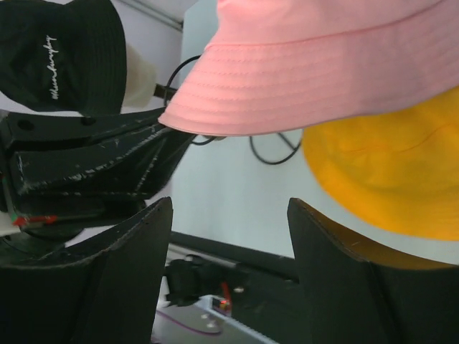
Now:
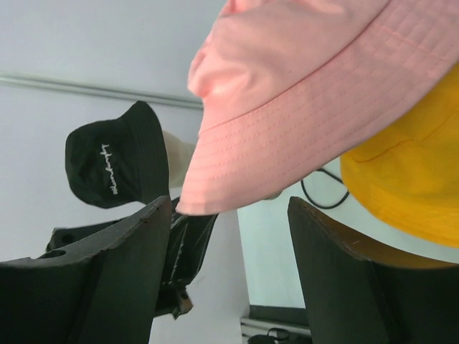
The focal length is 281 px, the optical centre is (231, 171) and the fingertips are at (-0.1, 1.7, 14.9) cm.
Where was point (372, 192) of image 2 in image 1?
[325, 168]
